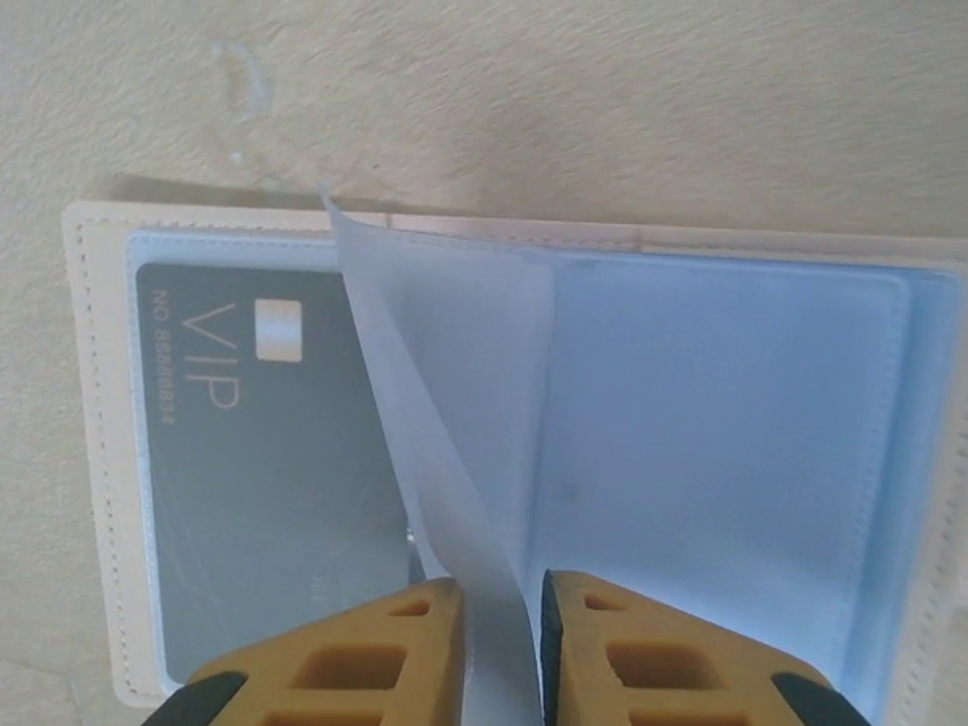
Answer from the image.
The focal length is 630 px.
Query: Tell me: does a rightward step of the gripper take it away from the grey card @ column 255, row 477?
Result: yes
Query: is the card holder @ column 731, row 477 on the left or right of the robot's hand in this shot?
Result: right
